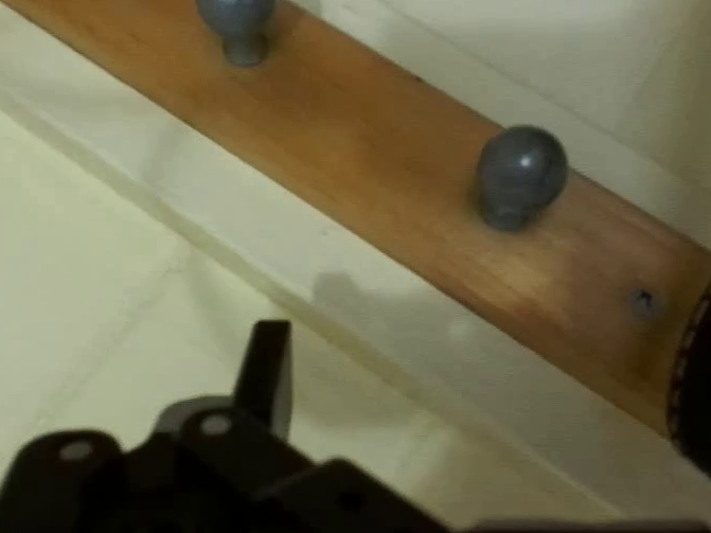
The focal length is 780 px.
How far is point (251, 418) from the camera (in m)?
0.118
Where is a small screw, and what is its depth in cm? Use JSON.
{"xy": [76, 450], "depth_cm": 10.6}
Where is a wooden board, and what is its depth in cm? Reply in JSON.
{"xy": [359, 138], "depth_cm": 20.3}
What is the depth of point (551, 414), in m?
0.189
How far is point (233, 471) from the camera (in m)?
0.104
